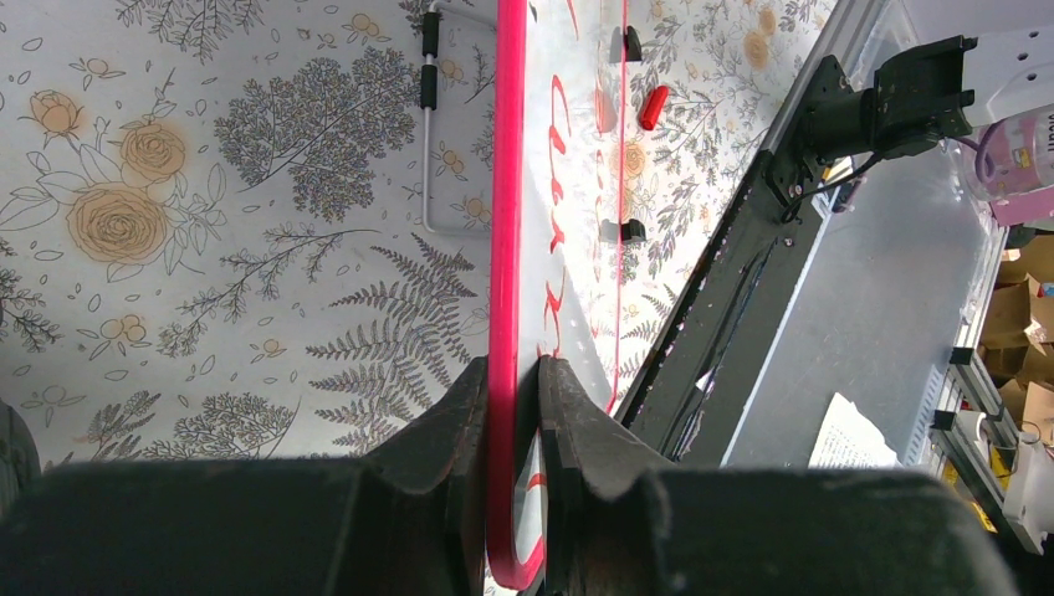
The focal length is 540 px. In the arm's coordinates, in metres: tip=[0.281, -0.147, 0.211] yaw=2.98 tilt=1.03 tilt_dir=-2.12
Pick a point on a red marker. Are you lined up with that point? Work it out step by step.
Red marker: pixel (656, 99)
Spot straight below the gripper: (348, 349)
Error right in the picture ~ 0.249 m
Error up in the picture ~ 0.207 m
Picture right, in the arm's axes = (cos(yaw), sin(yaw)) = (cos(2.98), sin(2.98)) = (-0.987, 0.161)
Picture up, in the arm's axes = (-sin(yaw), cos(yaw)) = (-0.161, -0.987)
Move = error right * picture right + error up * picture up = 0.249 * (-0.987, 0.161) + 0.207 * (-0.161, -0.987) = (-0.279, -0.164) m
New position = tip + move = (0.281, -0.147) + (-0.279, -0.164) = (0.002, -0.311) m
Length of the move = sqrt((-0.279)**2 + (-0.164)**2) = 0.324 m
Lined up (within 0.02 m)? 0.324 >= 0.02, so no
